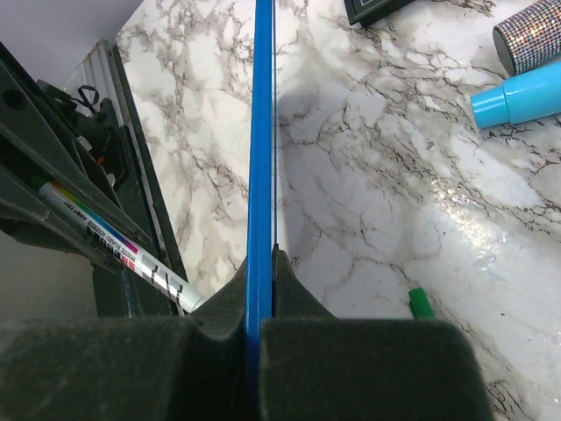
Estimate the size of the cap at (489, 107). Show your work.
Actual span ~ 2.4 cm
Endpoints: (485, 91), (494, 125)
Span in pixels = sqrt((494 - 485)**2 + (125 - 91)**2) = 35 px
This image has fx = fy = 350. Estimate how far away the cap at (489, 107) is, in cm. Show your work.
Distance from the camera = focal length * actual span / span in pixels = 350 * 2.4 / 35 = 24.0 cm
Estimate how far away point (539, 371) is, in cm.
20.2
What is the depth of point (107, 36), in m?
0.705
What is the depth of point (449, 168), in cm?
26.2
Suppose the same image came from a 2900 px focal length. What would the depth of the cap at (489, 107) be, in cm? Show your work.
Distance from the camera = focal length * actual span / span in pixels = 2900 * 2.4 / 35 = 198.9 cm
